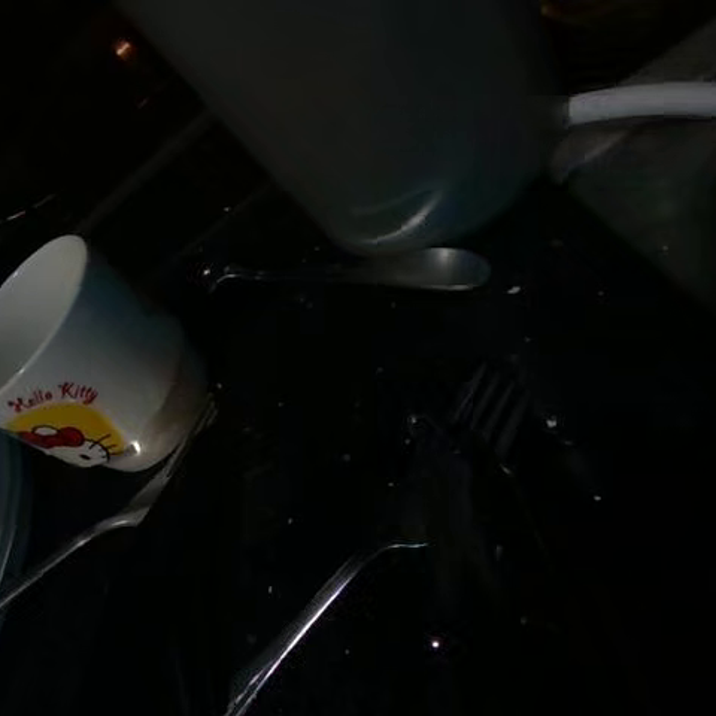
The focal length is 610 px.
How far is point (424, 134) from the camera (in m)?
0.196
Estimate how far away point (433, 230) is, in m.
0.221
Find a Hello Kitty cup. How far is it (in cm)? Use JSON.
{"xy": [72, 358], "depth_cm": 22.5}
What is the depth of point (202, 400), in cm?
27.0
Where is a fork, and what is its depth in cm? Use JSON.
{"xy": [327, 604], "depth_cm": 17.1}
